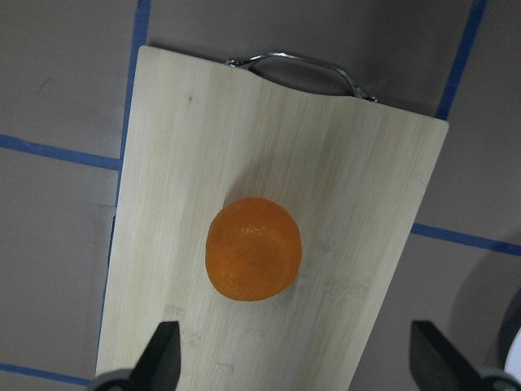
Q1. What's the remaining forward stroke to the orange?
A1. 91 millimetres

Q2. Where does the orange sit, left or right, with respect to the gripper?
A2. left

